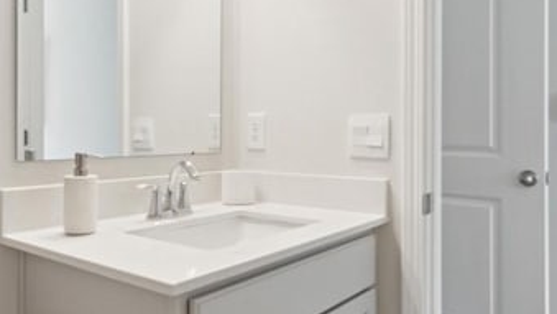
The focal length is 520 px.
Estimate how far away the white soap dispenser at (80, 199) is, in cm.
115.2
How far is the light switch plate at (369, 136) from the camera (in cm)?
141.2
